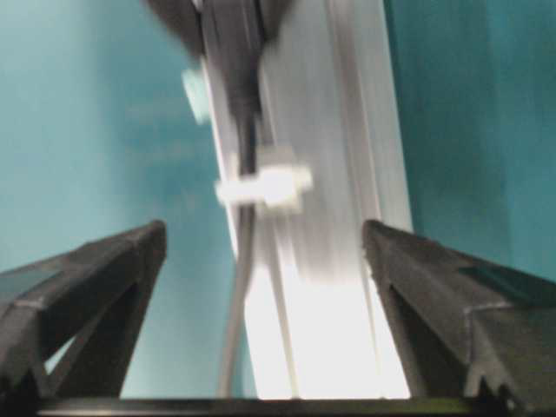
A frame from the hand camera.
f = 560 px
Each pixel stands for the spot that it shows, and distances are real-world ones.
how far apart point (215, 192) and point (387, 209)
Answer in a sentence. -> Measured point to point, point (215, 192) and point (387, 209) are 6.5 cm apart.
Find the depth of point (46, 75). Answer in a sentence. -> Along the camera's viewing axis, point (46, 75) is 20.7 cm out.
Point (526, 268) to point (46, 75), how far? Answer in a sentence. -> A straight line from point (526, 268) to point (46, 75) would be 19.7 cm long.
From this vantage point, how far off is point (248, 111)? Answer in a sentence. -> By my estimate, point (248, 111) is 18.1 cm from the camera.
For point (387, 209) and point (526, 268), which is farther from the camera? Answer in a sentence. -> From the camera's viewpoint, the farther of point (387, 209) and point (526, 268) is point (526, 268).
